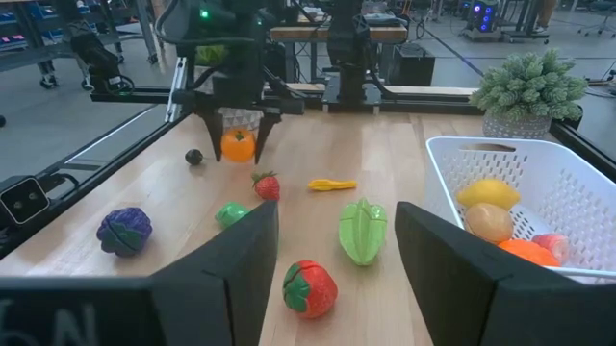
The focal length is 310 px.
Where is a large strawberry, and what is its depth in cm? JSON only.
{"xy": [309, 286], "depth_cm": 24.9}
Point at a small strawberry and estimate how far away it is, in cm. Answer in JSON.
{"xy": [266, 185], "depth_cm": 40.0}
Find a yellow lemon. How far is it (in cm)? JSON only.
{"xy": [491, 191], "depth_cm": 34.8}
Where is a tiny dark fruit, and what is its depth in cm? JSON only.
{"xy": [193, 157], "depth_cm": 48.5}
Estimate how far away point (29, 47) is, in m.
3.699
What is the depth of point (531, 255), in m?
0.269
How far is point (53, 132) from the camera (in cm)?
269.5
